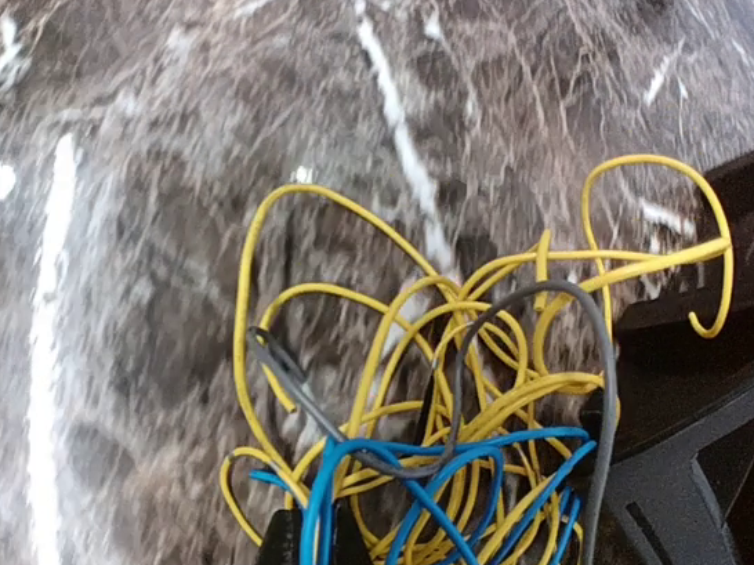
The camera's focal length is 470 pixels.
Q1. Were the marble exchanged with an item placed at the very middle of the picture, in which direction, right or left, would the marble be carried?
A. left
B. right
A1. B.

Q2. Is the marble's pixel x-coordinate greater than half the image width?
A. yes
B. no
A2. B.

